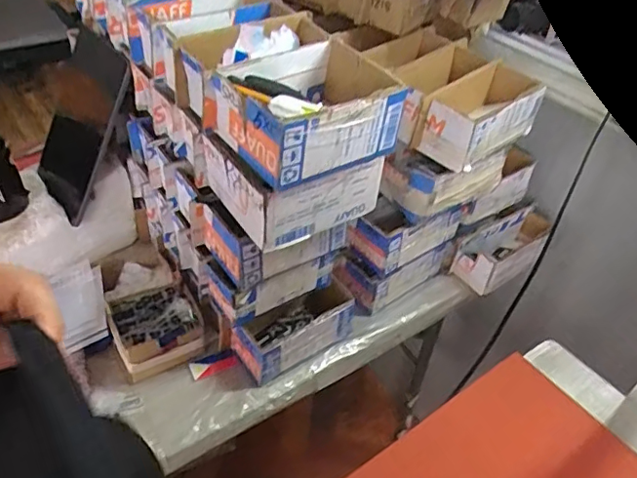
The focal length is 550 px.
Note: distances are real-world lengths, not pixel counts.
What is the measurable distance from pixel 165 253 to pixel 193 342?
157 mm

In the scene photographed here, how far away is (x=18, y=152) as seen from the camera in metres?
1.093

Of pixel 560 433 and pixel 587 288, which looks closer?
pixel 560 433

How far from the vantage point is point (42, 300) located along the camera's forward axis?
0.266 m

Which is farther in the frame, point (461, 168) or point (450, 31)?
point (450, 31)

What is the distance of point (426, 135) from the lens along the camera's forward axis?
2.327 feet

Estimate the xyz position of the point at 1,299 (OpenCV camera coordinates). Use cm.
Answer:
(-15.5, 3.0, 26.7)

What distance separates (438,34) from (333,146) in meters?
0.448

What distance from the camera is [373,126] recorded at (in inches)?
20.99

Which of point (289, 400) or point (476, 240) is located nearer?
point (289, 400)

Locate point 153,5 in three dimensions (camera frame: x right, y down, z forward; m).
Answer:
(-0.191, -0.271, 0.633)

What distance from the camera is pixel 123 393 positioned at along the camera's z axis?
71.8 cm

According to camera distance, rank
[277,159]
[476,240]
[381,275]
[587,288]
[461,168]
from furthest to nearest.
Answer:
[587,288]
[476,240]
[381,275]
[461,168]
[277,159]

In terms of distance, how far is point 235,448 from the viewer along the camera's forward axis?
1478 millimetres

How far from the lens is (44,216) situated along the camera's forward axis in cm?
79.6

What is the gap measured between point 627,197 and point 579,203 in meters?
0.072

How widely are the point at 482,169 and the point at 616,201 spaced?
0.253 metres

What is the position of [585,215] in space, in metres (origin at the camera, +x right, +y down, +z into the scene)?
(0.433, -0.039, 0.883)

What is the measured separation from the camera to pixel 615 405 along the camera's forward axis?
23.76 inches

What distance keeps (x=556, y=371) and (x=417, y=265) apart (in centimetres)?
25.8

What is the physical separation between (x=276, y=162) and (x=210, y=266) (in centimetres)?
23.4

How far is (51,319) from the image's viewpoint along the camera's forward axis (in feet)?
0.868

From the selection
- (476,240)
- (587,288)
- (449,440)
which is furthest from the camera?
(587,288)
